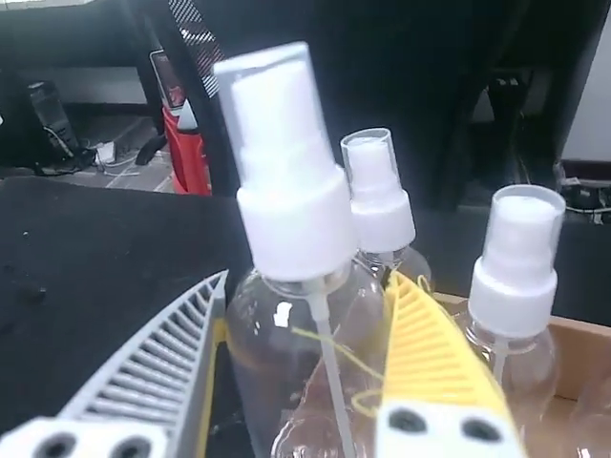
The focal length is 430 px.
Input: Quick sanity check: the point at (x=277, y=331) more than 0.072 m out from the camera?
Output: yes
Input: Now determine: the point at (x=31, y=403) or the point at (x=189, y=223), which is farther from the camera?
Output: point at (x=189, y=223)
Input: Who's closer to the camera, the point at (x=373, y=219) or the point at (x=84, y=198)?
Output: point at (x=373, y=219)
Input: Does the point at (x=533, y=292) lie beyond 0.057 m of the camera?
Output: yes
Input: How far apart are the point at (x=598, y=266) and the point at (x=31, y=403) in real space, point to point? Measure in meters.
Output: 0.355
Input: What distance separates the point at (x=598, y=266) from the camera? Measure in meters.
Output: 0.285
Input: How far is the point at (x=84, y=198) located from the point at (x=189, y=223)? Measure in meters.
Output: 0.113
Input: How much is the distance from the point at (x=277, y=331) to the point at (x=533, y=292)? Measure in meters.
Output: 0.068
